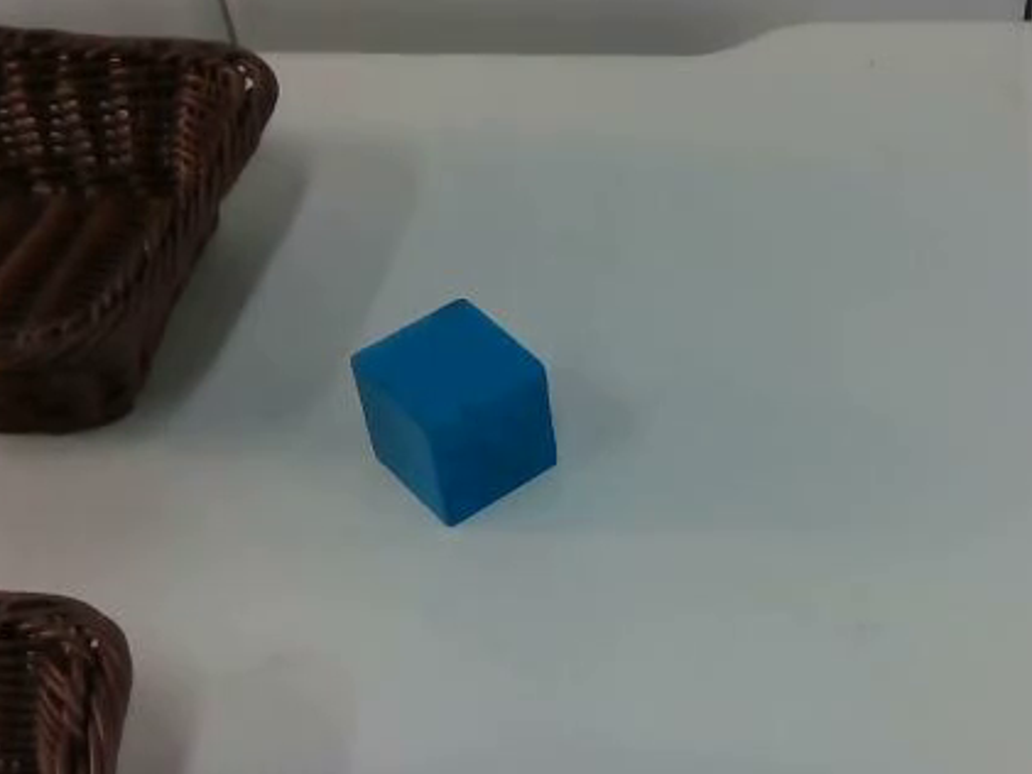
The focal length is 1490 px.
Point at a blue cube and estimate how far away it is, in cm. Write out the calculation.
Location: (452, 395)
Opposite edges: (413, 323), (504, 494)
Apparent size = √((504 - 413)² + (494 - 323)²) = 194 px
True size ≈ 6.7 cm
Distance from the camera = focal length · true size / apparent size = 1490 · 6.7 / 194 = 51.5 cm
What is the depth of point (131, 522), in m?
0.537
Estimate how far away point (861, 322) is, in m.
0.586
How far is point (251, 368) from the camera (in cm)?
58.9
